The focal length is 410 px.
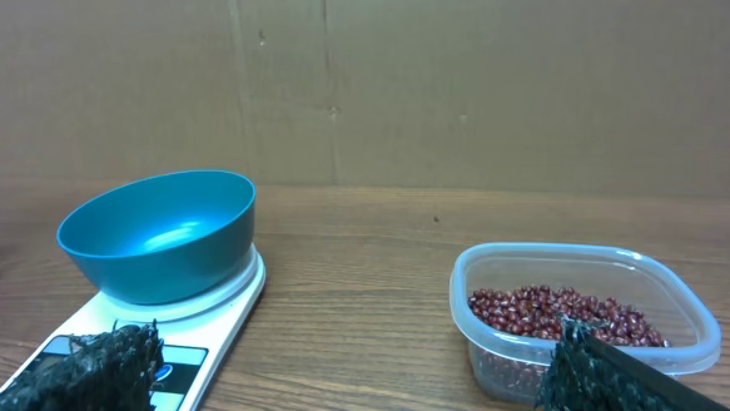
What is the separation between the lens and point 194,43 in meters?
0.594

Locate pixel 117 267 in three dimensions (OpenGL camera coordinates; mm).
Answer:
(-184, -46, -298)

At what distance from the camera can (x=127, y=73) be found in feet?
2.081

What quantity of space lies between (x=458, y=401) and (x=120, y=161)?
68.3 centimetres

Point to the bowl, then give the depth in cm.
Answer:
(163, 232), 43.4 cm

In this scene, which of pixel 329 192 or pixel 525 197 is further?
pixel 329 192

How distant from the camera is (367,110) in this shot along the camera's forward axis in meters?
0.592

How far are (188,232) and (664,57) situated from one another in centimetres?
59.6

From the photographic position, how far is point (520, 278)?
0.340 meters

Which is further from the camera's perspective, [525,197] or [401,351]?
[525,197]

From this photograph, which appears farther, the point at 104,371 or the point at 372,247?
the point at 372,247

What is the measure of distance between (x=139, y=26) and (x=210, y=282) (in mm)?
471

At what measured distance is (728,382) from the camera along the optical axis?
0.963 feet

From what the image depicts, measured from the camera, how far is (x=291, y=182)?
0.665 m

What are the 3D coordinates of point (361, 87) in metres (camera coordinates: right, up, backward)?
(-0.005, 0.169, -0.579)

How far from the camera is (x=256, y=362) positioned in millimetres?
330

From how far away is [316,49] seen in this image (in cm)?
56.8

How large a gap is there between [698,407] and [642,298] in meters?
0.298
